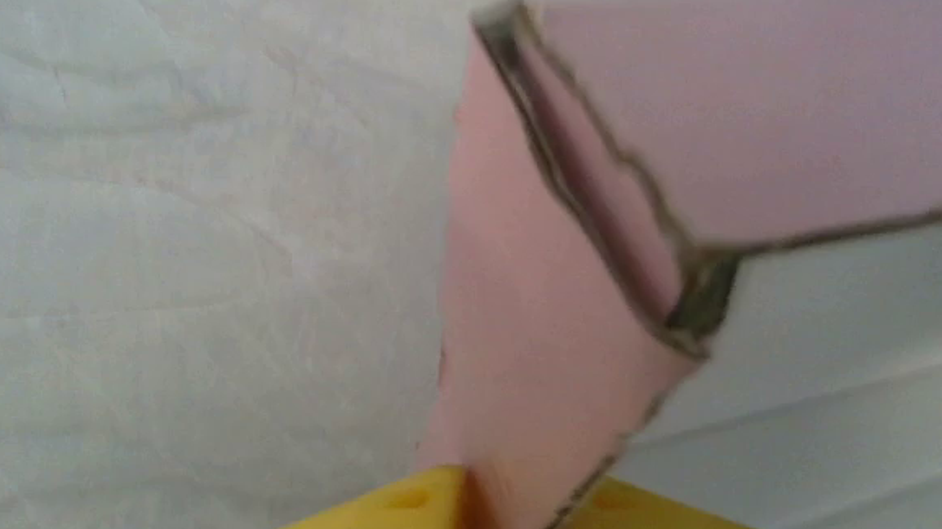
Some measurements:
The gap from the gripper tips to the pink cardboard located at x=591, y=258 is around 5 cm.
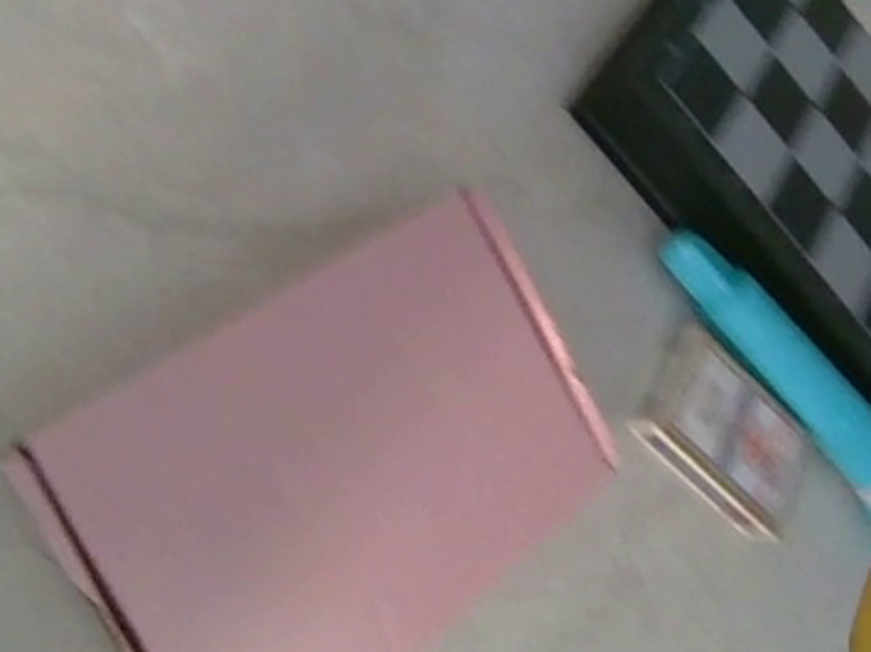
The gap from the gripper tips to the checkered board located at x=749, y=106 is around 44 cm.
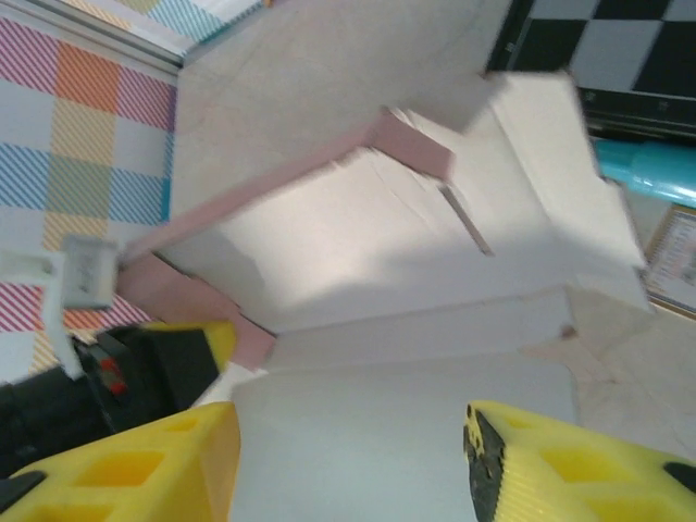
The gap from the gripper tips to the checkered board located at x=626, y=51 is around 28 cm.
